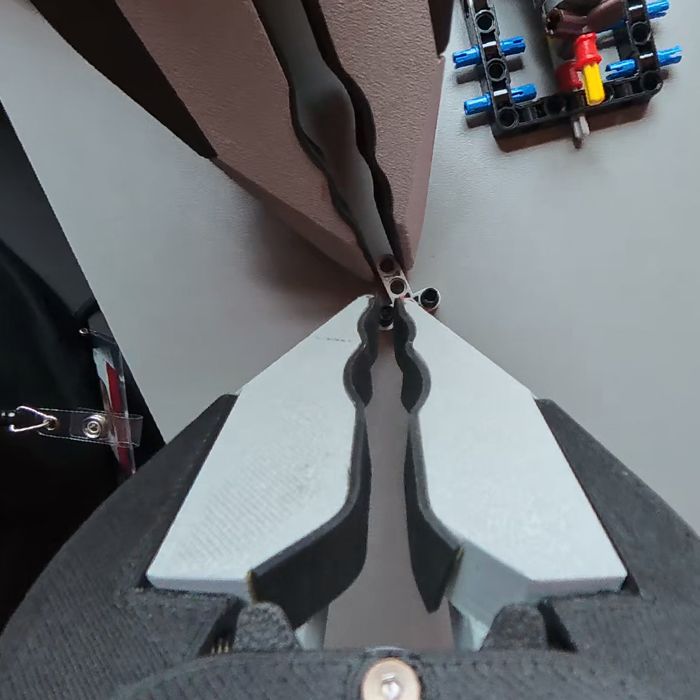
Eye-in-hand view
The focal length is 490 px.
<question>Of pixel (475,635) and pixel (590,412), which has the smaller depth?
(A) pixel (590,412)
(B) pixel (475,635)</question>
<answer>B</answer>
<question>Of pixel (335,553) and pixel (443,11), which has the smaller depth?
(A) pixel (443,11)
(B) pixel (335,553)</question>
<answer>B</answer>
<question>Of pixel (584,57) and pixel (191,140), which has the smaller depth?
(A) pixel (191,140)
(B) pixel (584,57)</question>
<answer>A</answer>
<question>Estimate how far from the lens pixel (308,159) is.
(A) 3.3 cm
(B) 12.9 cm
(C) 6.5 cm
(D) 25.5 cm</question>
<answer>B</answer>
